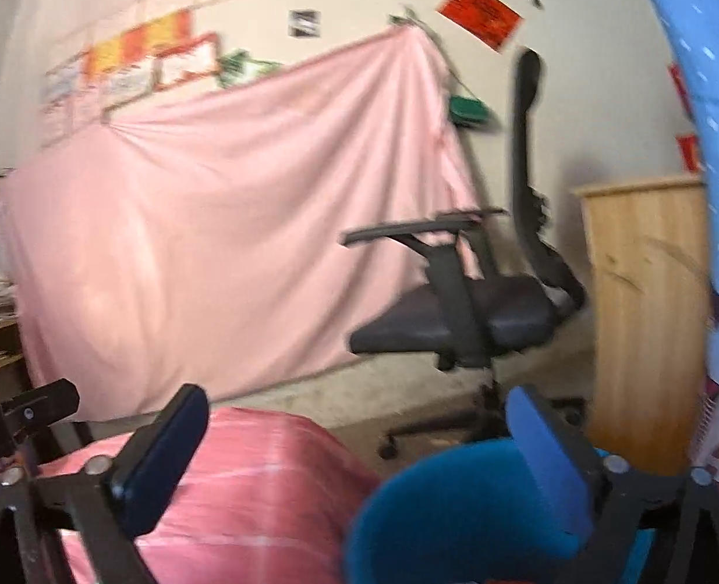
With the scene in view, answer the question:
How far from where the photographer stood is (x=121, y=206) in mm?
1076

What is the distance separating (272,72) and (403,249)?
0.81m

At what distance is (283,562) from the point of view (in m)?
0.18

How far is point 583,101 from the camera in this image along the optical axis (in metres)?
1.23

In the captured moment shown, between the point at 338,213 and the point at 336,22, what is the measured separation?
79.3 cm

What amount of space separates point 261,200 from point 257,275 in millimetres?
250

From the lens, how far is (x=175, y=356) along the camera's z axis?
45.39 inches

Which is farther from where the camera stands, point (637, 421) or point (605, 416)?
point (605, 416)

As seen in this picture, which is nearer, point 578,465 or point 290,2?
point 578,465

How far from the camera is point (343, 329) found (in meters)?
1.21

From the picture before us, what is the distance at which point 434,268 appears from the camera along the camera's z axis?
566 millimetres

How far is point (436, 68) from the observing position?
3.553 feet

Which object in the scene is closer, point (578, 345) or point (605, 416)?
point (605, 416)

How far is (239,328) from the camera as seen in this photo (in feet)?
3.86

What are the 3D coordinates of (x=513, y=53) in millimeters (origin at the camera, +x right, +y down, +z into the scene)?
(662, -1018, 1177)

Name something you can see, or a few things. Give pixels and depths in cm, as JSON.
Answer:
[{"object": "blue bin", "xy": [418, 546], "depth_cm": 30.2}]

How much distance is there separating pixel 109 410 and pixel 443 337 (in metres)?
1.31

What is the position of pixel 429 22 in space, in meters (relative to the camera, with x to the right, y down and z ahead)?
(0.288, -1.092, 1.133)
